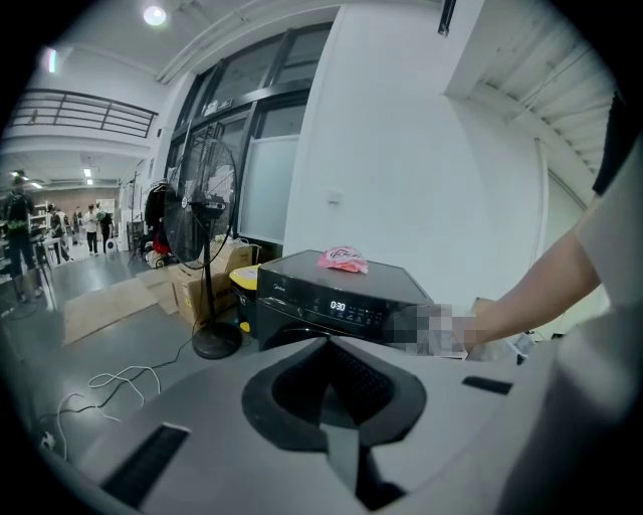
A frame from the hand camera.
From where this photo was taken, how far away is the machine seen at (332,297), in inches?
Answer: Approximately 16.8in.
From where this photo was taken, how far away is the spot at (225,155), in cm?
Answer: Approximately 164.8cm.
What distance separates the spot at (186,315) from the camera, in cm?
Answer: Approximately 105.8cm.
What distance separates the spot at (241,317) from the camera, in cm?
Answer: Approximately 120.4cm.
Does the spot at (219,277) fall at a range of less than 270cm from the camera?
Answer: Yes.
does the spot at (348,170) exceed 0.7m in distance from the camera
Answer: Yes.
